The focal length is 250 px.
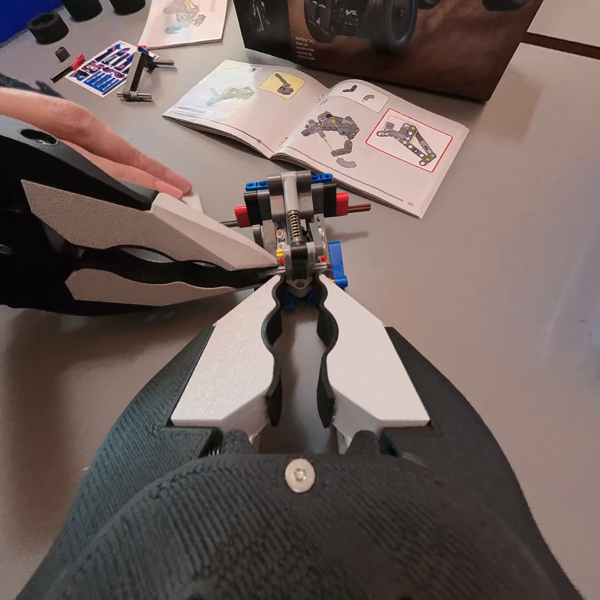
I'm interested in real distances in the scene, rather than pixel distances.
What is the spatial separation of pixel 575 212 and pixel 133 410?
0.273 meters

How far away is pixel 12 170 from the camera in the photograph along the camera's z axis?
0.087 m

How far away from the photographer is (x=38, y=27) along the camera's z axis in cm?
31.9

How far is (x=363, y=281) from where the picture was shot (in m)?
0.170

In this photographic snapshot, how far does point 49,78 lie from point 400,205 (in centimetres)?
43.5

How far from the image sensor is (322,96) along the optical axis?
24.2 cm

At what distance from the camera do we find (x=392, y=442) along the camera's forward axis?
0.060 meters

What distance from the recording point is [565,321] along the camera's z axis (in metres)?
0.149

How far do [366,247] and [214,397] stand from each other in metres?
0.146

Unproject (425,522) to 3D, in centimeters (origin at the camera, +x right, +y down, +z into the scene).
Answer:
(2.2, 3.9, 4.4)

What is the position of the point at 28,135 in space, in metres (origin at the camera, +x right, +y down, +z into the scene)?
(-0.095, -0.058, 0.088)

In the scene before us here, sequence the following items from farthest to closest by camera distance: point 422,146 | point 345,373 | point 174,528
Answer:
point 422,146 > point 345,373 > point 174,528

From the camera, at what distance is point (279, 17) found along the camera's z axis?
236 mm

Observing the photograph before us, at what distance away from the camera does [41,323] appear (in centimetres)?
17.9

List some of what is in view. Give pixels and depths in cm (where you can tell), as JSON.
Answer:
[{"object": "open instruction booklet", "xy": [324, 130], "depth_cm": 21.0}, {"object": "toy box", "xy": [389, 32], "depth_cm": 20.7}, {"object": "sticker sheet", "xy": [100, 68], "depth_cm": 29.8}, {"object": "grey table", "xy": [454, 292], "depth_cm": 16.2}, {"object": "thin grey axle", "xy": [279, 270]}, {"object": "small dark sub-assembly", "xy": [136, 77], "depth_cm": 27.0}]

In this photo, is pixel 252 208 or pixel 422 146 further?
pixel 422 146

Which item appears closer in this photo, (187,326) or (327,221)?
(187,326)

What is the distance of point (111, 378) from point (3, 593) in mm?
105
